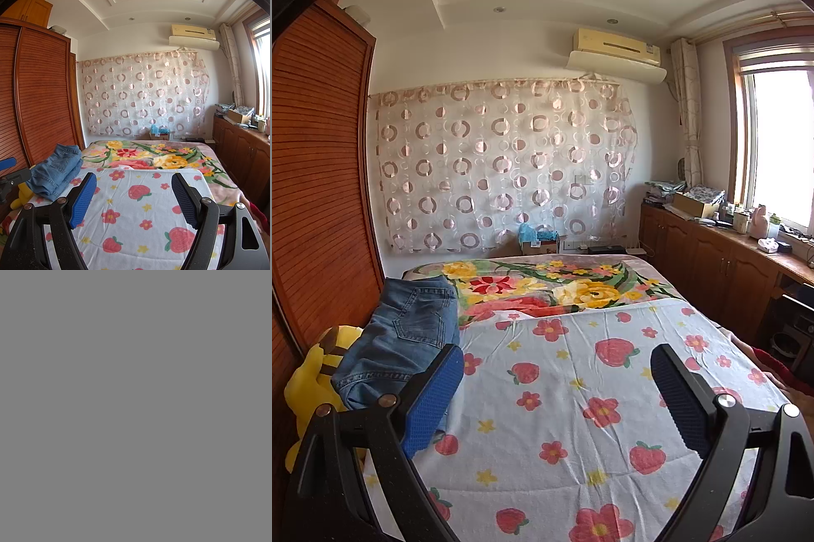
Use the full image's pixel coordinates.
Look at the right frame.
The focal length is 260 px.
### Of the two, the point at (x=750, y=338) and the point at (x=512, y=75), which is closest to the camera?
point at (x=750, y=338)

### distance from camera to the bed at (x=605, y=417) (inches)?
11.5

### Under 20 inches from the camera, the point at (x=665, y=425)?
Yep

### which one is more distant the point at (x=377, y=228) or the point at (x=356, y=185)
point at (x=377, y=228)

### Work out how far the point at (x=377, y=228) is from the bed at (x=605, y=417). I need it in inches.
84.3

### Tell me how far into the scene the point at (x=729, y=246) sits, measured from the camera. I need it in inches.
46.5

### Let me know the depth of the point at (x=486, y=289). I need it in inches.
43.2

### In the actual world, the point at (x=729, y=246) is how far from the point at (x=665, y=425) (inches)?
52.0

